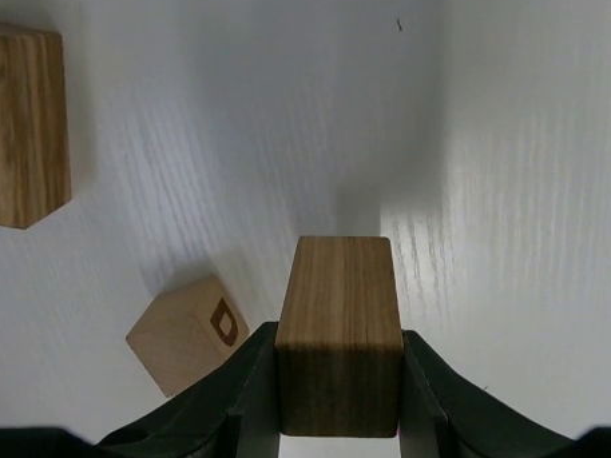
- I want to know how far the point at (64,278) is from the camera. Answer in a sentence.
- The point at (64,278) appears at a camera distance of 217 millimetres.
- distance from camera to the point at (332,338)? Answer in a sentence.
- In camera coordinates, the point at (332,338) has a depth of 121 millimetres.
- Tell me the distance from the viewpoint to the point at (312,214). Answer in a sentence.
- The point at (312,214) appears at a camera distance of 195 millimetres.
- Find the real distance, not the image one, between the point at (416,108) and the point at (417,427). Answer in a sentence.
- The straight-line distance between the point at (416,108) and the point at (417,427) is 115 millimetres.
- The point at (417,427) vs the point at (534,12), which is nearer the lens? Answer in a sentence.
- Comparing the point at (417,427) with the point at (534,12), the nearer to the camera is the point at (417,427).
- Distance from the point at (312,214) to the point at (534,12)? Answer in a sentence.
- The Euclidean distance from the point at (534,12) to the point at (312,214) measures 98 millimetres.
